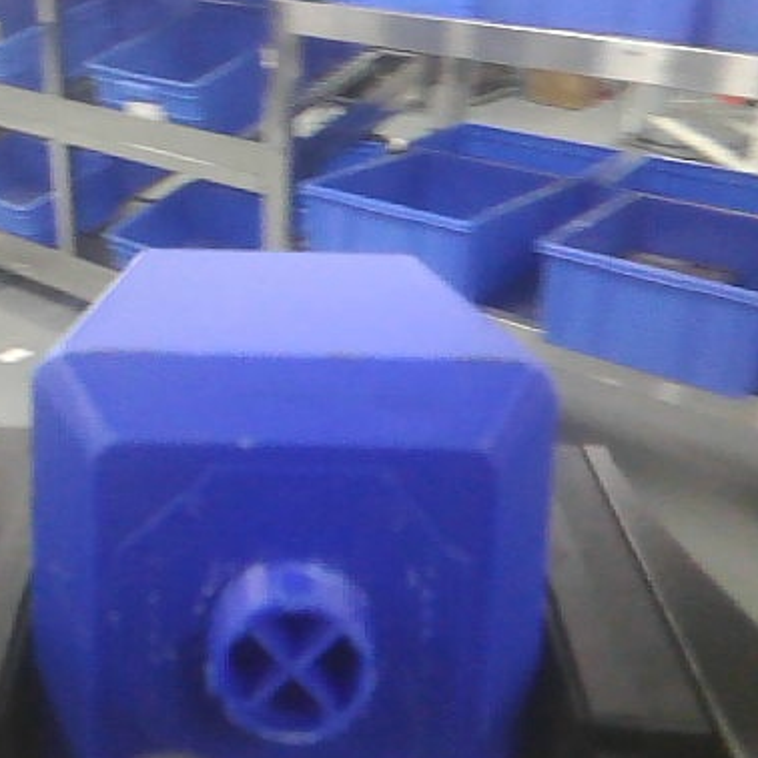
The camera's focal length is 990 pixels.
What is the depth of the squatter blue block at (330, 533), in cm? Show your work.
Physical size: about 4.3 cm
Endpoints: (33, 526), (546, 539)
Size in the image = sqrt((546 - 33)^2 + (539 - 526)^2) = 513 px
Distance = focal length * physical size / size in the image = 990 * 4.3 / 513 = 8.3 cm
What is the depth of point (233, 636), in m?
0.077
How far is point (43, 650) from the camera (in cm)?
8.5
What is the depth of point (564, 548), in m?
0.093
